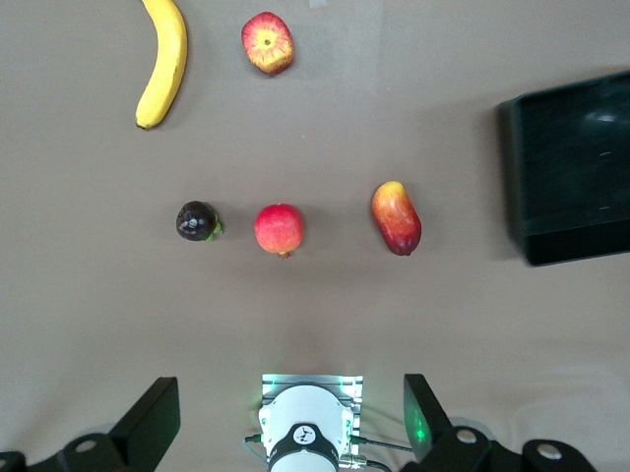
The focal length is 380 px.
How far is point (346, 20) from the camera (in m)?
0.53
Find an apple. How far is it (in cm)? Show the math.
Position in the image: (266, 34)
Edge pixels: (247, 53), (290, 32)
Span in pixels = sqrt((290 - 247)**2 + (53 - 32)**2) = 48 px
Physical span ~ 6.1 cm
Distance from the camera = focal length * physical span / span in pixels = 380 * 6.1 / 48 = 48.3 cm
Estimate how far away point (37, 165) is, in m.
0.60
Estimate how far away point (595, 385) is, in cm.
74.6
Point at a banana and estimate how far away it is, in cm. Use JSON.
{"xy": [156, 100], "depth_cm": 54.1}
